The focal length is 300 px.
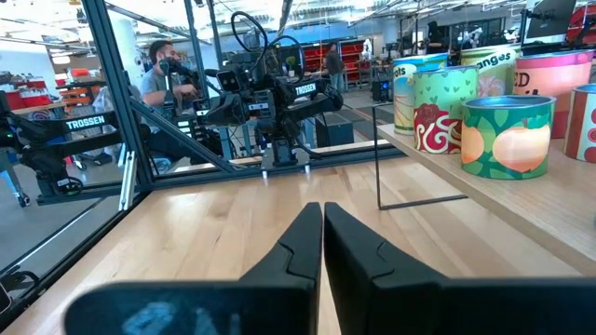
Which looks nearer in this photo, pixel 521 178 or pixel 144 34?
pixel 521 178

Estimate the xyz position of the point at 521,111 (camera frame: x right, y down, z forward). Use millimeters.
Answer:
(165, -40, 217)

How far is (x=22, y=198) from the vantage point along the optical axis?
3401 mm

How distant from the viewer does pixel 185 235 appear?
52.6 cm

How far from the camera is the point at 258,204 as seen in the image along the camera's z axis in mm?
610

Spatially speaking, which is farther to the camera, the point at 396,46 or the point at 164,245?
the point at 396,46

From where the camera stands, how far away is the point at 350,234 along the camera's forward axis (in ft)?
0.264

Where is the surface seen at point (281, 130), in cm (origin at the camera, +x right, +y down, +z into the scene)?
(-3.4, -8.5, 73.9)

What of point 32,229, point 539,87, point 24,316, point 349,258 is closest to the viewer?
point 349,258

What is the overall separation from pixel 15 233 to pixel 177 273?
10.819 feet

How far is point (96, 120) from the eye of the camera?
2.708 ft

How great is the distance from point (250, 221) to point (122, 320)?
20.61 inches

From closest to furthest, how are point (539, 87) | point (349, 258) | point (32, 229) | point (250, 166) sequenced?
point (349, 258), point (539, 87), point (250, 166), point (32, 229)

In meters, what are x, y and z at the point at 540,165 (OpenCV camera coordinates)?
(0.190, 0.000, 0.230)

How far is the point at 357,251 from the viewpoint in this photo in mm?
73

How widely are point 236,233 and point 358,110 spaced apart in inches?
158.11

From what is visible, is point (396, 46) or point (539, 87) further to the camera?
point (396, 46)

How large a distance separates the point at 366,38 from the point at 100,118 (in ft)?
14.404

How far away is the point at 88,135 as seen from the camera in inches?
33.69

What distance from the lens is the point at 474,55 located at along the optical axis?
0.387 m

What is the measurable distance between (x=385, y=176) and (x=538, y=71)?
381 millimetres

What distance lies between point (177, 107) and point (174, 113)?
52mm

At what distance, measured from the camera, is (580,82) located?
0.295 m
